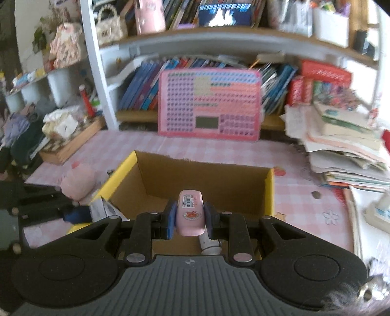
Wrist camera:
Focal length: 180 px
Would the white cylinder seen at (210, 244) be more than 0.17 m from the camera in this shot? yes
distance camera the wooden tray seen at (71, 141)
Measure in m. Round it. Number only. 0.55
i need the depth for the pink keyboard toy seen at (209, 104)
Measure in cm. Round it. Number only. 53
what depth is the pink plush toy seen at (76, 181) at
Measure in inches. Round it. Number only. 14
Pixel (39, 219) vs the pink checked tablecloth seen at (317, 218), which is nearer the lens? pixel (39, 219)
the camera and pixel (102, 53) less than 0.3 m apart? no
